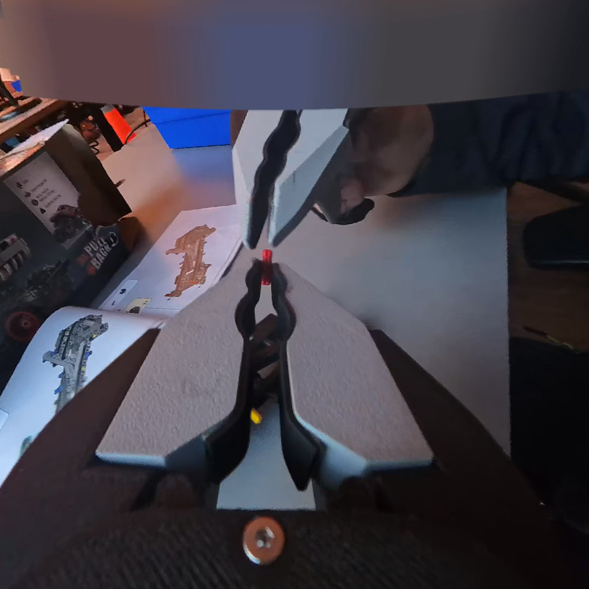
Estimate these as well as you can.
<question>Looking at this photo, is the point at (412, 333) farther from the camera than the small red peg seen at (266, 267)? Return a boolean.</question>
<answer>True</answer>
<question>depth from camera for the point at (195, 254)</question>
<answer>37 centimetres</answer>
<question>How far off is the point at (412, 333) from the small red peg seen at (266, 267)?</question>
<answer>14 centimetres</answer>
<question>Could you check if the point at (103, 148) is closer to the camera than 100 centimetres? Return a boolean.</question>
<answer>False</answer>
